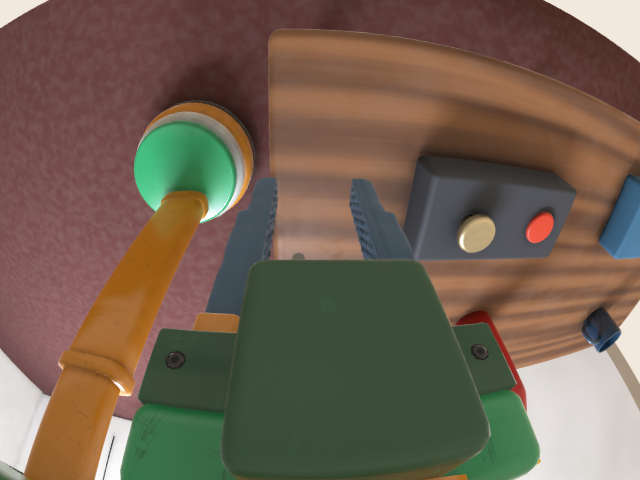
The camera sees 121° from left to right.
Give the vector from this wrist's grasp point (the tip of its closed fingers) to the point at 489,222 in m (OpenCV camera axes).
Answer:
(0.141, 0.013, 0.053)

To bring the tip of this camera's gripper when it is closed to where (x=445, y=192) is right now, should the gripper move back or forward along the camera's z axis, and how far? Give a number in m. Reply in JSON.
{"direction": "forward", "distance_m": 0.061}

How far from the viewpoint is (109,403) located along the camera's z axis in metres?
0.358

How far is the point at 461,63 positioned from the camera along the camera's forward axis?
0.675 ft

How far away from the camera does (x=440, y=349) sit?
3.6 centimetres

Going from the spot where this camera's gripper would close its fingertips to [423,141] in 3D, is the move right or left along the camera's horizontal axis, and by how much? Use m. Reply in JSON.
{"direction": "right", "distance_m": 0.095}

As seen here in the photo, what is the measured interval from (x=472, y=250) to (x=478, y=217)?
0.102 ft

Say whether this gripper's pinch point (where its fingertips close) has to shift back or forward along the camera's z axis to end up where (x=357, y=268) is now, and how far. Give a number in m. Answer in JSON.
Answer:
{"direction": "back", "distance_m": 0.117}

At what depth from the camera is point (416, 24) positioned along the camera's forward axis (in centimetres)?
78.0

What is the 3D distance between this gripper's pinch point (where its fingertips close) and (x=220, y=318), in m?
0.105

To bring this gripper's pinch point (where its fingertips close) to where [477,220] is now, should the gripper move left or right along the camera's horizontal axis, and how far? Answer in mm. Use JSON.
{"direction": "right", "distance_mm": 129}

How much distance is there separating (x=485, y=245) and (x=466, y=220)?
0.032 metres

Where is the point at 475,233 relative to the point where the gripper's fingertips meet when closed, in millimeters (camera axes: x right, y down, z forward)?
(130, 22, 59)

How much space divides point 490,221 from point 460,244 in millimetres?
32

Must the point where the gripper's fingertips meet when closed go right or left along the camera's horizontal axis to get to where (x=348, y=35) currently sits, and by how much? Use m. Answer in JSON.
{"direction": "right", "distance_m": 0.025}

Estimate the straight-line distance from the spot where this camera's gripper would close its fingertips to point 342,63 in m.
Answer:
0.120

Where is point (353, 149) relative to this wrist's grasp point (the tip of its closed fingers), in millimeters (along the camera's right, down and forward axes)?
(32, -51, 84)

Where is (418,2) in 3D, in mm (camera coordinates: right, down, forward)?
(319, -769, 734)

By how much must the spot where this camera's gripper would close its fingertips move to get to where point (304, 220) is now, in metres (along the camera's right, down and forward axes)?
(-0.012, 0.008, 0.124)

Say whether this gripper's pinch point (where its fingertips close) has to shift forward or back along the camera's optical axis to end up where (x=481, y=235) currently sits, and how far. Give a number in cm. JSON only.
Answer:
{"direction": "forward", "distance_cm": 6.0}
